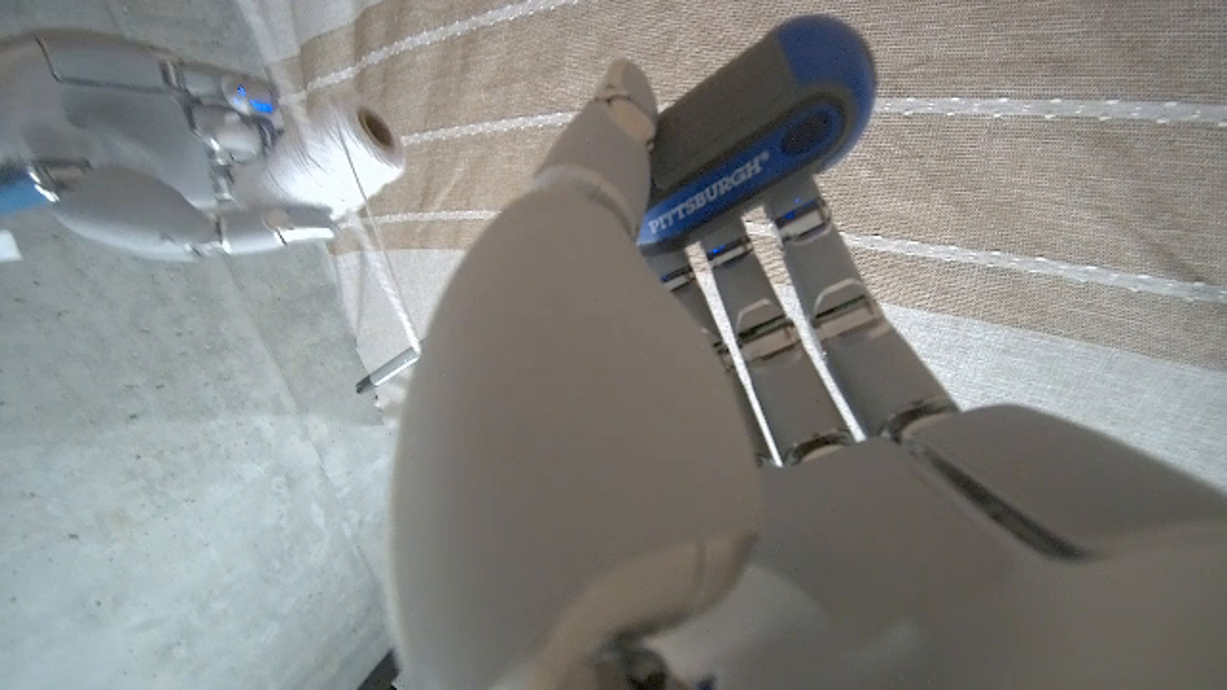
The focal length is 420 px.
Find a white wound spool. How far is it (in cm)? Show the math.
Pixel: (334, 161)
Endpoints: (283, 204), (382, 119)
Span in pixels = √((382 − 283)² + (204 − 119)²) = 130 px
Actual span ≈ 8.0 cm
Depth = focal length × actual span ÷ span in pixels = 420 × 8.0 ÷ 130 = 25.8 cm
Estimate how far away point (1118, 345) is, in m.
0.356
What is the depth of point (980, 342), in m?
0.400
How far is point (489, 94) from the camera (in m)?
0.542
